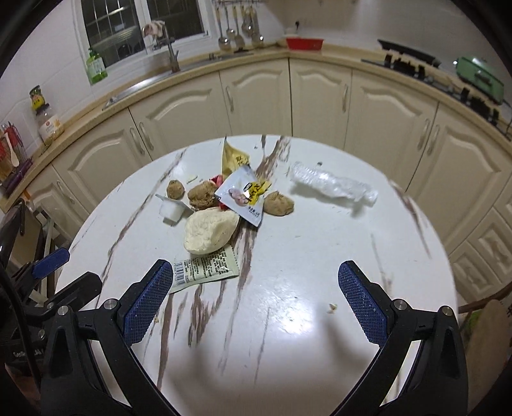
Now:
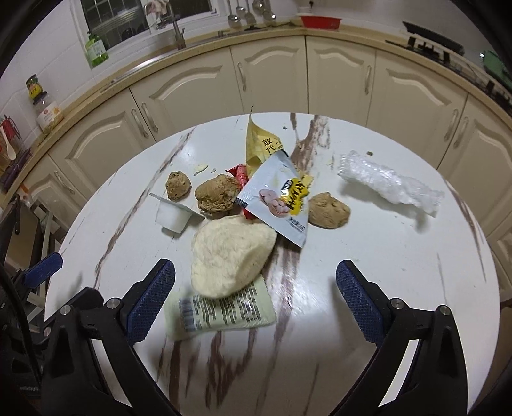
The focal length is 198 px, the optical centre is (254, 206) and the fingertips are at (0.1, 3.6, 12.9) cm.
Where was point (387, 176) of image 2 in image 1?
[324, 178]
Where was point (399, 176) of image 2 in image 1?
[335, 177]
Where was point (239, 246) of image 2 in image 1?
[213, 220]
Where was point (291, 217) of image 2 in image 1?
[249, 206]
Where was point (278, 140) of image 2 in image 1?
[247, 156]
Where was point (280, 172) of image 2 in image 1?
[243, 178]
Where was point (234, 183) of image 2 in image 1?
[214, 186]
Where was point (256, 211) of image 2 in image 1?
[226, 202]
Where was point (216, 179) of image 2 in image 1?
[202, 184]
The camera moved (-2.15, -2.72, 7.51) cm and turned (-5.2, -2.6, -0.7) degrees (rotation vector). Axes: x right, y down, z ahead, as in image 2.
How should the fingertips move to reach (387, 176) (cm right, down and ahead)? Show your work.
Match in image 1: (324, 178)
Lens distortion: too large to triangulate
Estimated depth: about 14.5 cm
Right of the camera: about 11.8 cm
Down from the camera: about -2.6 cm
Offset = (right, down, depth) - fingertips = (11.8, -2.6, 14.5) - (0.1, 3.6, 12.9) = (11.7, -6.2, 1.6) cm
Between the fingers? no
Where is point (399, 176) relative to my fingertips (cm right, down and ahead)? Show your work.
Match in image 1: (335, 177)
Lens distortion: too large to triangulate
Estimated depth: about 14.3 cm
Right of the camera: about 13.2 cm
Down from the camera: about -2.7 cm
Offset = (right, down, depth) - fingertips = (13.2, -2.7, 14.3) - (0.1, 3.6, 12.9) = (13.1, -6.3, 1.4) cm
Between the fingers? no
